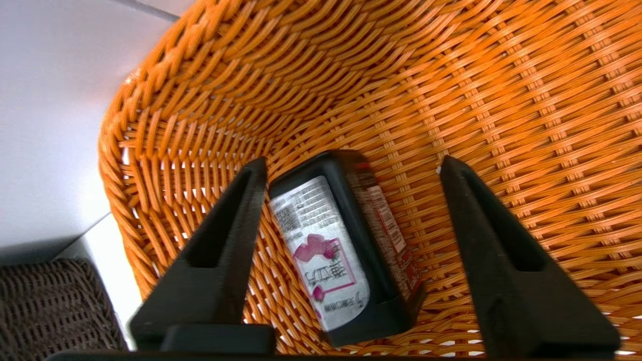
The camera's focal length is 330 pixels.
the small black box at pixel (326, 241) depth estimate: 14 cm
the surface at (504, 331) z-depth: 7 cm
camera depth of the surface at (14, 136): 15 cm
depth reading for the surface at (163, 267): 16 cm
